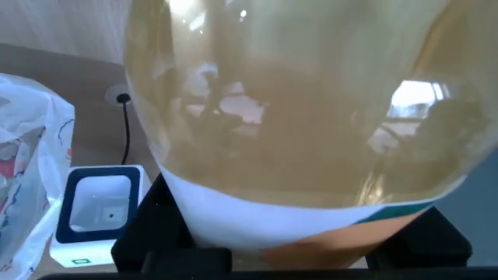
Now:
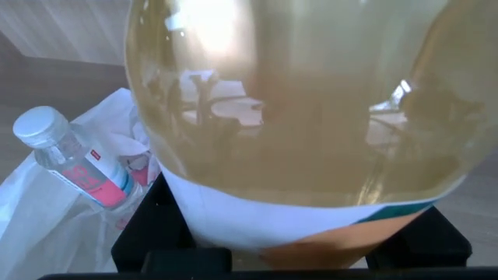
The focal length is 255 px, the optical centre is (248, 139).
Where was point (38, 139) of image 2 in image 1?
out of view
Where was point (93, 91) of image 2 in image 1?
out of view
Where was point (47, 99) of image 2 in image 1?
out of view
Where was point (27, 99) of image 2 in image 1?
out of view
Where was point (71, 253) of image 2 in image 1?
out of view
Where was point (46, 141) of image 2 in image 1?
out of view
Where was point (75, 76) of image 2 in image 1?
out of view
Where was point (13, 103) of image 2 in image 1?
out of view
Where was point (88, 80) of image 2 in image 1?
out of view
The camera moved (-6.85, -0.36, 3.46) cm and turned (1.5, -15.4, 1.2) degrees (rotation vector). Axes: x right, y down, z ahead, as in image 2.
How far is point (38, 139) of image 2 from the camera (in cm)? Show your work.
Same point in image 1: out of view, so can't triangulate
Estimated depth ≈ 24.6 cm
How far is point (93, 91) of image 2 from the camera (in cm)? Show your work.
Same point in image 1: out of view, so can't triangulate
Estimated depth ≈ 51.3 cm
